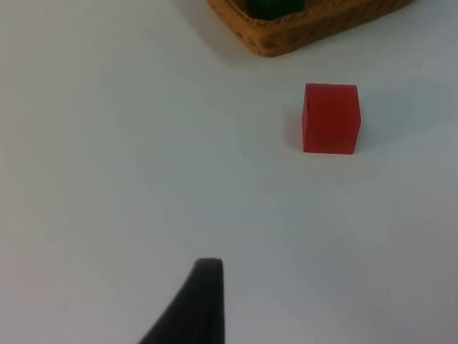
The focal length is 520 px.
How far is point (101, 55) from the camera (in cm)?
60.6
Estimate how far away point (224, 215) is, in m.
0.464
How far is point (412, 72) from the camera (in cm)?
58.5
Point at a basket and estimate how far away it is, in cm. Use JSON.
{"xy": [319, 26], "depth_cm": 59.0}
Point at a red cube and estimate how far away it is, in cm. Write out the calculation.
Pixel: (329, 119)
Endpoints: (330, 153), (332, 84)
Size in the image = √((332 − 330)² + (153 − 84)²) = 69 px
Real size ≈ 6.6 cm
Depth = focal length × real size / size in the image = 520 × 6.6 / 69 = 49.7 cm
